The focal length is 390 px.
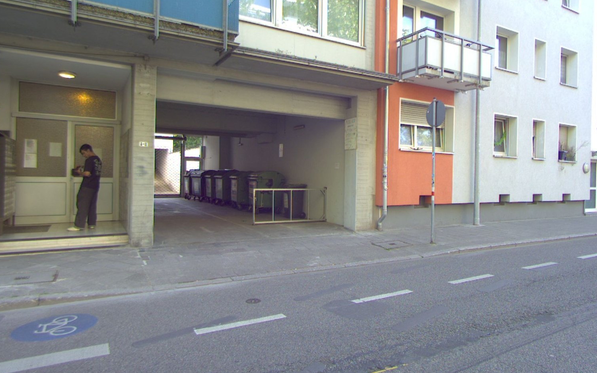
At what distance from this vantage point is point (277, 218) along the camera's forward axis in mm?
10891

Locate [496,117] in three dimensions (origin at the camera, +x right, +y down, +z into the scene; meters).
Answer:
(6.81, -2.29, 13.14)

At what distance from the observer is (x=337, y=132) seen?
35.9ft

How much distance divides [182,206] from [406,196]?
26.8 feet

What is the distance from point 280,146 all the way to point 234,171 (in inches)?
101

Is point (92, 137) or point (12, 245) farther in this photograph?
point (92, 137)

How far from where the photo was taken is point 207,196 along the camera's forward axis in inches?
712

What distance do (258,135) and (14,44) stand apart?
30.1 ft

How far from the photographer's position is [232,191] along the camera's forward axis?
15.0 m

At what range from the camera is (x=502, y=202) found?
13.0 meters

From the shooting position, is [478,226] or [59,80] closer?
[59,80]

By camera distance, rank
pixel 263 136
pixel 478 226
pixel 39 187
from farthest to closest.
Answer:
pixel 263 136
pixel 478 226
pixel 39 187

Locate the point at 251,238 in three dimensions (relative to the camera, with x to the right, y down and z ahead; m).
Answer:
(-1.01, 1.07, 8.52)

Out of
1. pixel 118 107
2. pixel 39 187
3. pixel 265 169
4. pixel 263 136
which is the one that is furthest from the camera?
pixel 263 136

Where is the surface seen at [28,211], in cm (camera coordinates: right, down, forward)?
(-595, 52, 888)

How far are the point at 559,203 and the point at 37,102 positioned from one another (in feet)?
55.9

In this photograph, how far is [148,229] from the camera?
903 cm

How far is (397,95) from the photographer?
10.4 m

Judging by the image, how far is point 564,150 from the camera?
14666 millimetres

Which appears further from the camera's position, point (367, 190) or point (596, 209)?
point (596, 209)

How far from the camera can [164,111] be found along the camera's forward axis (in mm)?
12694

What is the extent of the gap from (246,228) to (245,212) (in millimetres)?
3565

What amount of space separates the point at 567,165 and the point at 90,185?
15.9 meters
